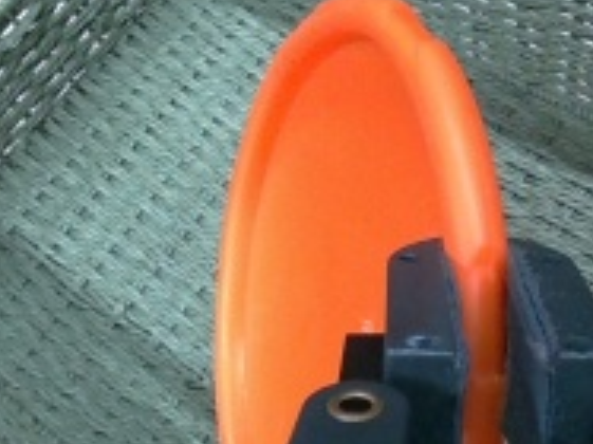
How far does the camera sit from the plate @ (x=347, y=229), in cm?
20 cm, roughly.

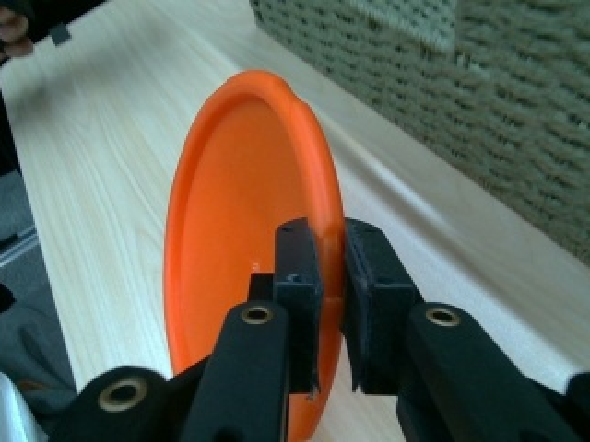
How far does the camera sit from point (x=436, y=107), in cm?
22 cm, roughly.

